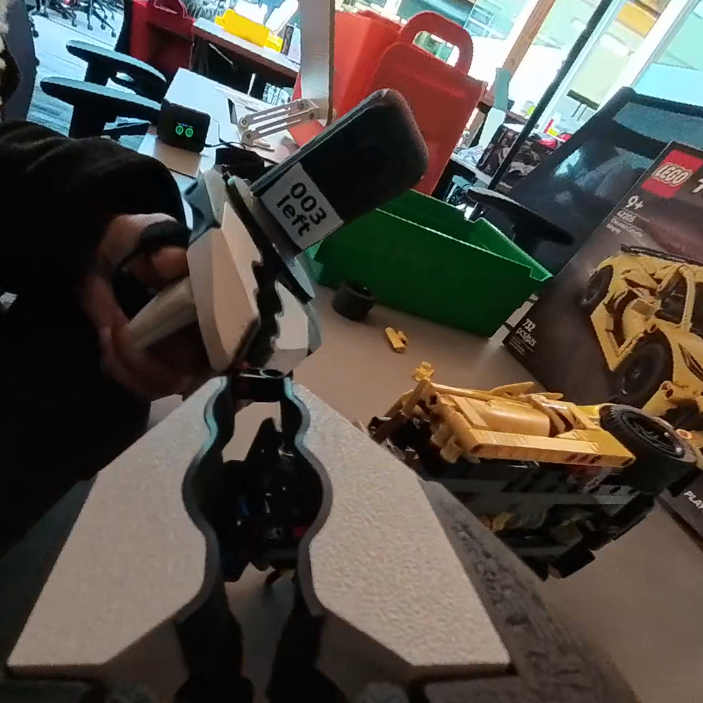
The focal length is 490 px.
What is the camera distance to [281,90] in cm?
311.4

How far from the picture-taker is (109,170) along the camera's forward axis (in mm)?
269

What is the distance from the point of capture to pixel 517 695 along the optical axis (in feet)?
0.190

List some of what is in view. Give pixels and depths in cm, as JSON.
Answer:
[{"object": "green bin", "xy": [425, 260], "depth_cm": 62.9}, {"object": "black tyre", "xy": [353, 300], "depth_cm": 55.8}, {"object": "small black brick assembly", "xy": [265, 504], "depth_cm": 16.2}]

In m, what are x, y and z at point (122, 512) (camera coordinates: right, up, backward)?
(-0.041, -0.029, -0.078)

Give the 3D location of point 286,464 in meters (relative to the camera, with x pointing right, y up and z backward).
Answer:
(-0.024, -0.040, -0.163)

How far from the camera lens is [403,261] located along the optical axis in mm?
622

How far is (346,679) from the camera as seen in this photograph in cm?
6.5

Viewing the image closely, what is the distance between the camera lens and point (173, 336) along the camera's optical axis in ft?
0.757

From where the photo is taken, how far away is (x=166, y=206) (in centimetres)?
30.3

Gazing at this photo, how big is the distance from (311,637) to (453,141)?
4.097 feet

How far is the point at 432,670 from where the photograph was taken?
2.34 inches

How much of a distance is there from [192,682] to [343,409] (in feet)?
0.836

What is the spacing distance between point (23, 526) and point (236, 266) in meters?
0.137

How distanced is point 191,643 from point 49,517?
3.6cm
